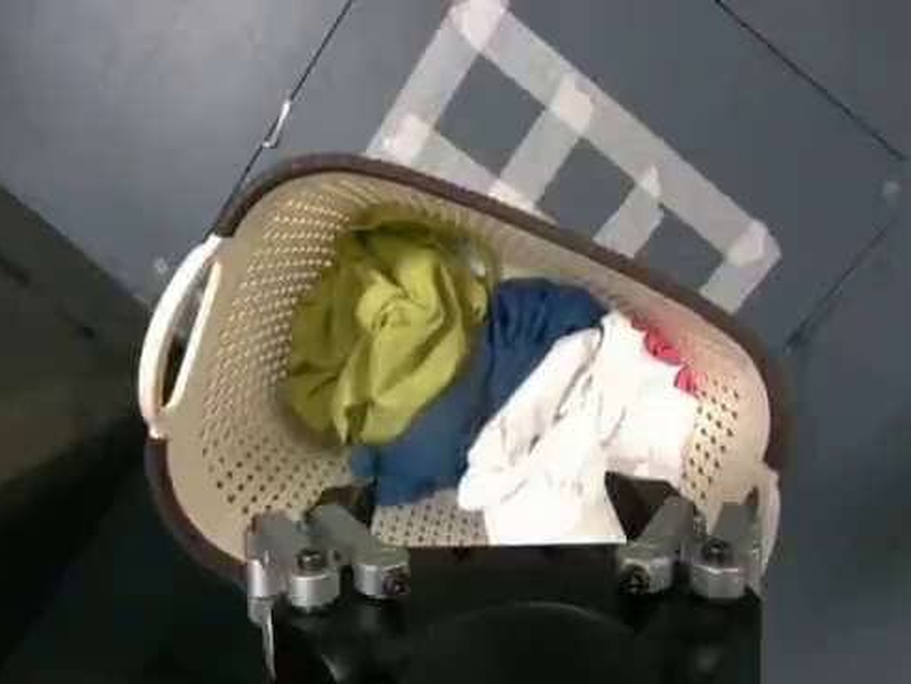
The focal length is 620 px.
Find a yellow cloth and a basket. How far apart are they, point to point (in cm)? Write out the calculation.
Yellow cloth: pixel (389, 313), depth ≈ 48.7 cm
Basket: pixel (237, 461), depth ≈ 49.2 cm
Gap in the image plane ≈ 17.2 cm
Depth gap = 49.2 - 48.7 = 0.5 cm
Straight-line distance = √(gap in the image plane² + depth gap²) = √(17.2² + 0.5²) = 17.2 cm
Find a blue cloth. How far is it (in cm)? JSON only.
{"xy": [538, 309], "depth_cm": 56.1}
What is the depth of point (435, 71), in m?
0.56
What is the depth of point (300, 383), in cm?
55.8
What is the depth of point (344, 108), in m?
0.57
